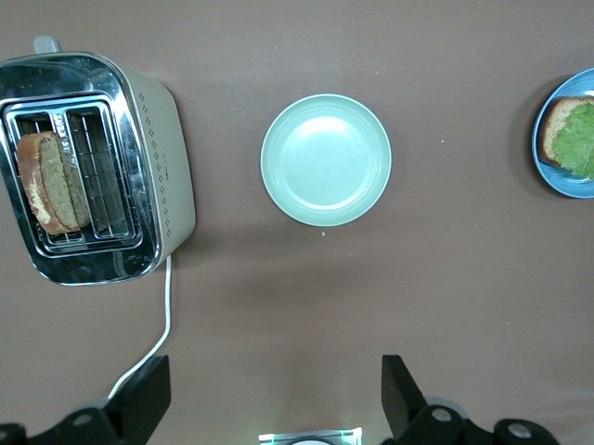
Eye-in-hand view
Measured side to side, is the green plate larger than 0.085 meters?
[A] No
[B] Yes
B
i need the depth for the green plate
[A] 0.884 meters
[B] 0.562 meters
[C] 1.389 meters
B
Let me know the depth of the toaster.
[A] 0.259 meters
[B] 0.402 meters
B
